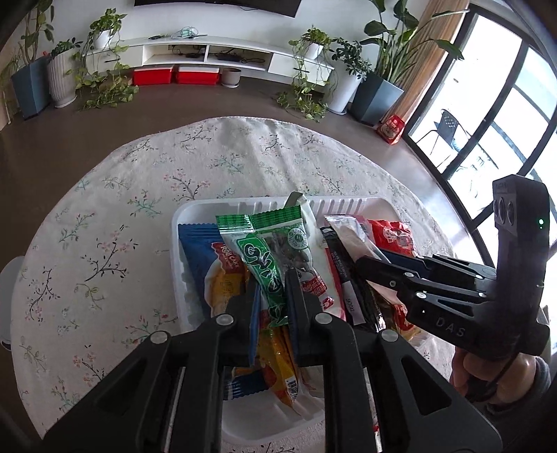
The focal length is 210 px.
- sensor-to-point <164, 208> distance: 20.5 cm
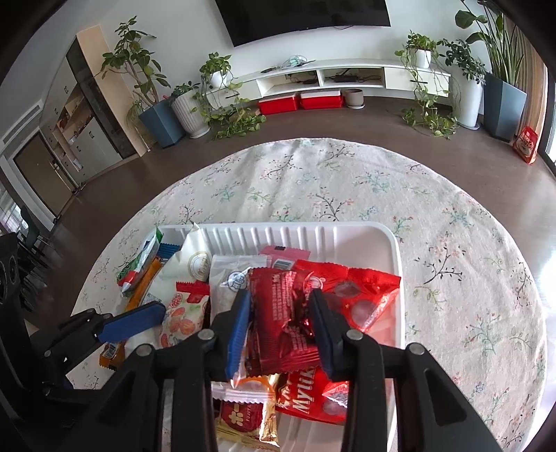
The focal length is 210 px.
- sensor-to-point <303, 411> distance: 10.1 cm
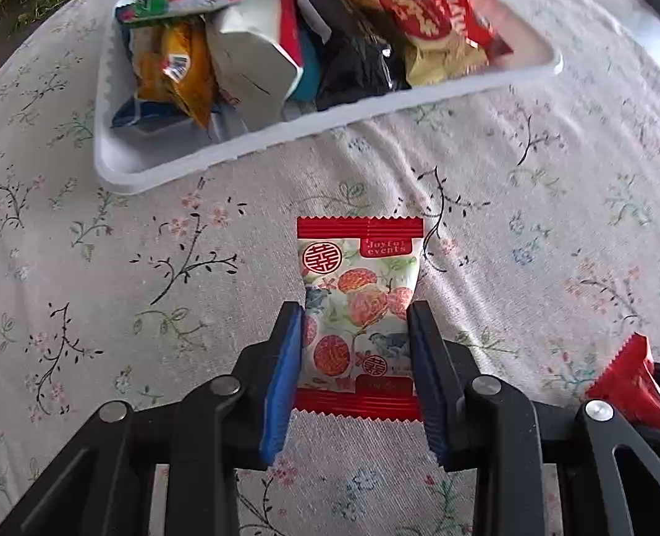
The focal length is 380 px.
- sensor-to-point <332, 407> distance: 11.5 cm
